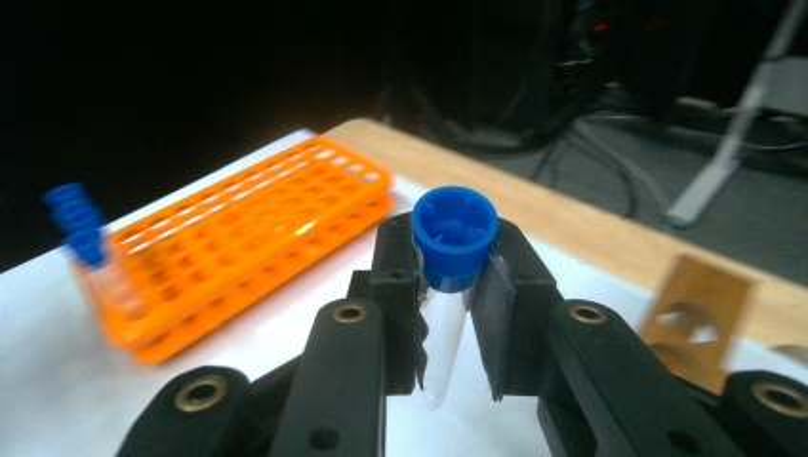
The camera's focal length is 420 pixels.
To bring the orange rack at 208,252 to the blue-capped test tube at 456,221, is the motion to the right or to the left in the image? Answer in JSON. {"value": "right"}
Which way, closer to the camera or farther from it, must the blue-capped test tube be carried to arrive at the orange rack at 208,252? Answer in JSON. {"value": "farther"}
